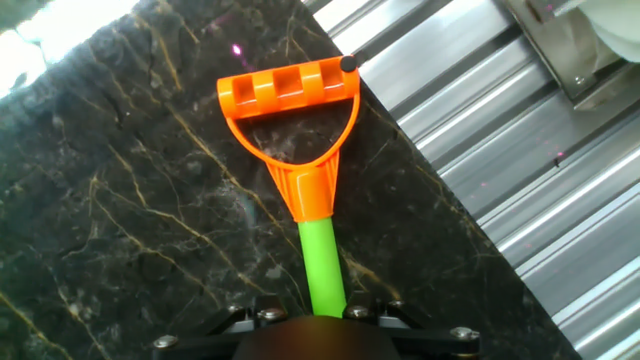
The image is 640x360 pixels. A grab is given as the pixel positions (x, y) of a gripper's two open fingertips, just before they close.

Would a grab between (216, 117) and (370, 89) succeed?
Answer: Yes

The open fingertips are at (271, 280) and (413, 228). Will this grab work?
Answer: No

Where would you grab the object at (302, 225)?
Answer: [[226, 146], [372, 99]]

